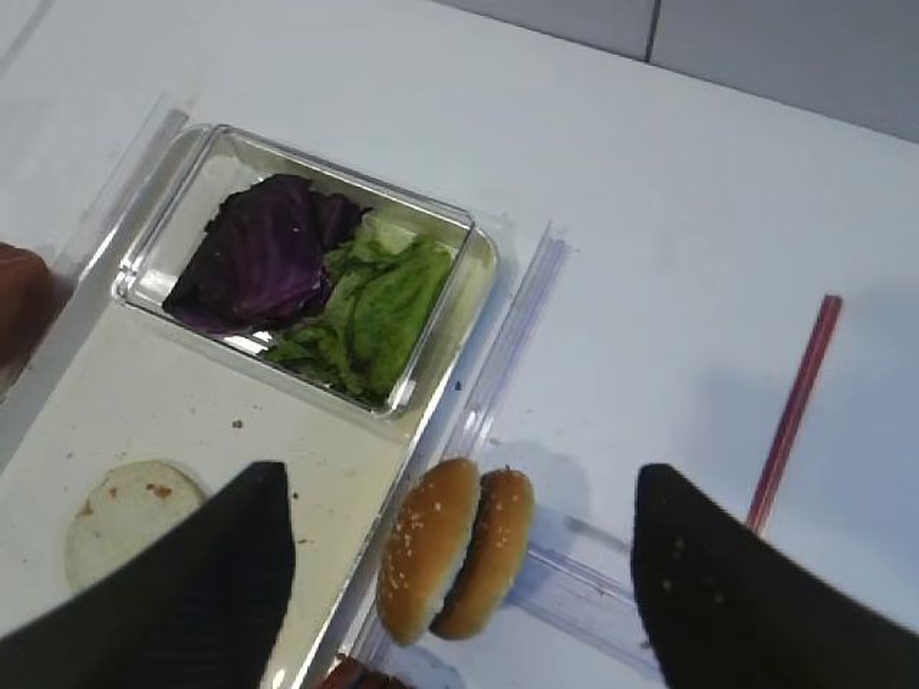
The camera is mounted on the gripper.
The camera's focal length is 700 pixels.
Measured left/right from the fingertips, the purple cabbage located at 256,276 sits 5 in to the left.
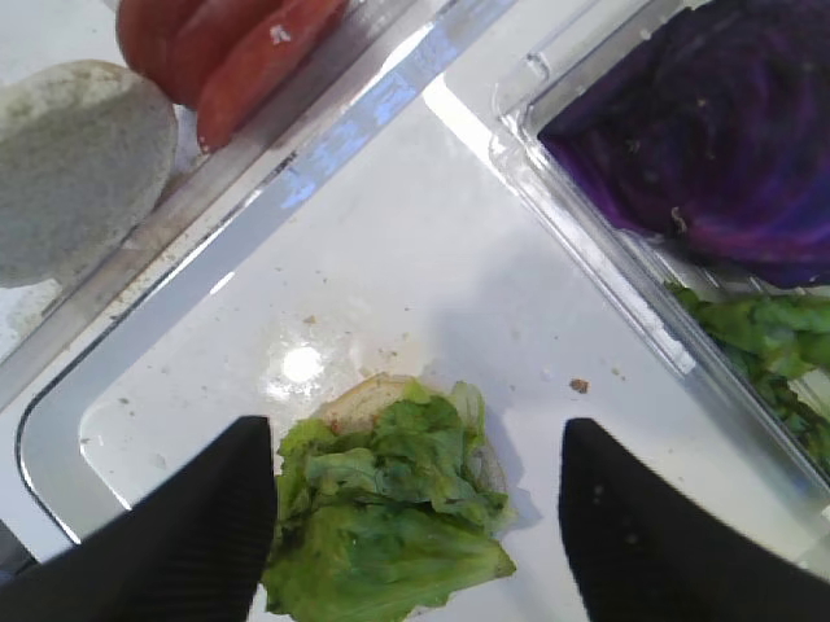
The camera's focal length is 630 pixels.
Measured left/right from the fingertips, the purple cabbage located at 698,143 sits 4 in to the right.
